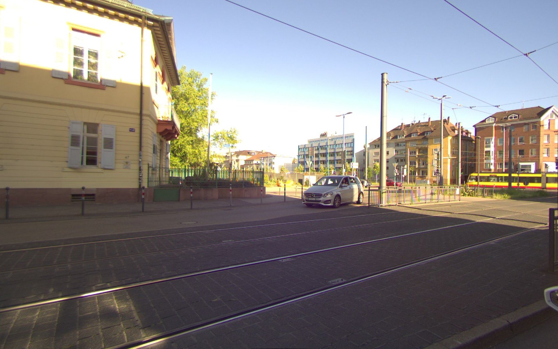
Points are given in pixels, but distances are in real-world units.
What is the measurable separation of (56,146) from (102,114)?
2.32 m

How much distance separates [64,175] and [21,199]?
173 centimetres

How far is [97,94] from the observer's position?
528 inches

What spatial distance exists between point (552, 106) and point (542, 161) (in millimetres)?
13311

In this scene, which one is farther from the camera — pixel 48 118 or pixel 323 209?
pixel 48 118

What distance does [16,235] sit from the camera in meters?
6.62

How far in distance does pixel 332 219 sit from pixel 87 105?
12.2m

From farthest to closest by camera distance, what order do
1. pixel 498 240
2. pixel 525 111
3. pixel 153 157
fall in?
pixel 525 111 → pixel 153 157 → pixel 498 240

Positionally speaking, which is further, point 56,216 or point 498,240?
point 56,216

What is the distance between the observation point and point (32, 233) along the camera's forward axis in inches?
268

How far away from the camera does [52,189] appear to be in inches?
495

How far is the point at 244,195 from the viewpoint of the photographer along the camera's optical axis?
17.9m

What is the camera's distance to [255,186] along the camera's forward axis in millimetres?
18762

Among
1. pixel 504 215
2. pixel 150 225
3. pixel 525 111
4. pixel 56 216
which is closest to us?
pixel 150 225

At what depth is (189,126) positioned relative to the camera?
185 feet

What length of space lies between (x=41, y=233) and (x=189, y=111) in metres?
48.2

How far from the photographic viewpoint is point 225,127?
60.0 metres

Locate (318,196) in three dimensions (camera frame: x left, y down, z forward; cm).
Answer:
(-186, 93, 1411)

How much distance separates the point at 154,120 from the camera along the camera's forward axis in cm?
1656

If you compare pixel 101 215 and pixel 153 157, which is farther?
pixel 153 157

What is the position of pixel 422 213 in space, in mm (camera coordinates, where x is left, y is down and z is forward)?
(-5381, 1363, 10931)

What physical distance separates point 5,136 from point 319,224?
13.2 m

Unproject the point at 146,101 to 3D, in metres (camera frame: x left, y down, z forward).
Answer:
(6.83, -3.66, 14.55)
